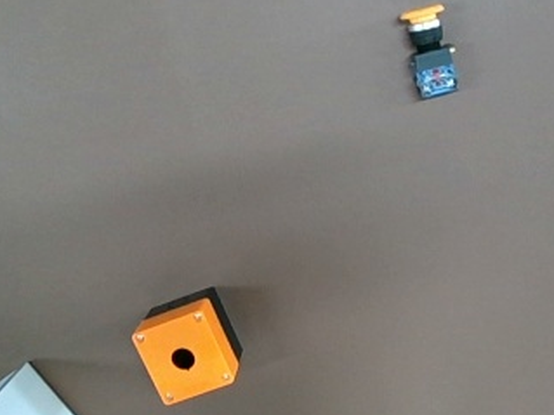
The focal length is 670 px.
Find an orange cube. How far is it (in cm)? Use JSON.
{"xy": [190, 346], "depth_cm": 61.5}
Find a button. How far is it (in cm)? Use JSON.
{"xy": [428, 42], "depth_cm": 60.1}
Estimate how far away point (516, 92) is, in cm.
62.5
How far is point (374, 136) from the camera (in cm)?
63.4
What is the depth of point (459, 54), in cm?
61.6
